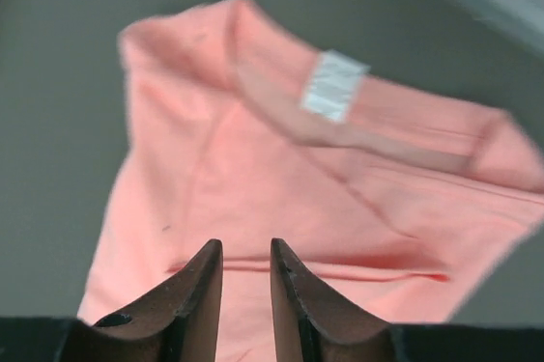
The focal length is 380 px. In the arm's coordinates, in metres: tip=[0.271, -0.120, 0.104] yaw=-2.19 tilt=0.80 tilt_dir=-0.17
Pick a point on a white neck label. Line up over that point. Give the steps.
White neck label: at (332, 85)
Where the gripper would land: (305, 204)
Offset right in the image: about 0.014 m
Offset up in the image: about 0.068 m
Image right, in the arm's axes = (cos(yaw), sin(yaw)) = (cos(-2.19), sin(-2.19)) = (-0.580, -0.814)
Image up, in the arm's axes = (-sin(yaw), cos(yaw)) = (0.814, -0.580)
Move = offset right * image right + offset up * image up = 0.014 * (-0.580, -0.814) + 0.068 * (0.814, -0.580) = (0.047, -0.051) m
Goal = tip + move = (0.271, -0.120) + (0.047, -0.051) = (0.318, -0.171) m
Length of the move = sqrt(0.047^2 + (-0.051)^2) = 0.069 m
Lined up to begin with (within 0.02 m)? 0.069 >= 0.02, so no
